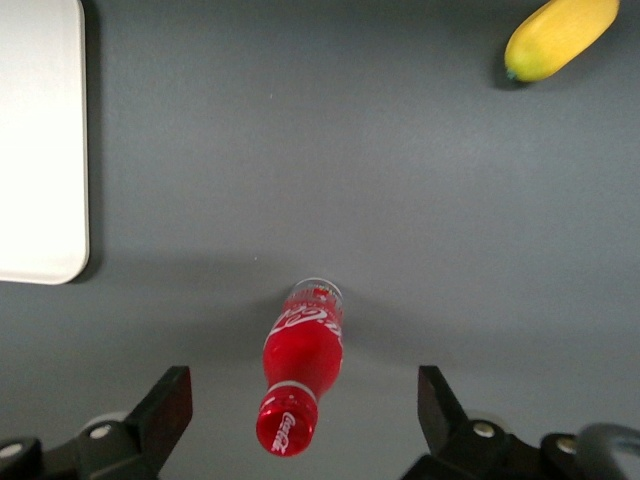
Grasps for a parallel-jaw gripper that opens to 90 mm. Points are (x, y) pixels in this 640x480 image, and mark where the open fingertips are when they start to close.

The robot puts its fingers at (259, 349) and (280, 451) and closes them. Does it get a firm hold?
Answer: Yes

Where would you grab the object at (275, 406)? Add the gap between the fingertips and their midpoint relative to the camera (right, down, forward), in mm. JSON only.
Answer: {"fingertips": [[258, 357], [340, 421]], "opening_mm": 54, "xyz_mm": [-13, 77, 198]}

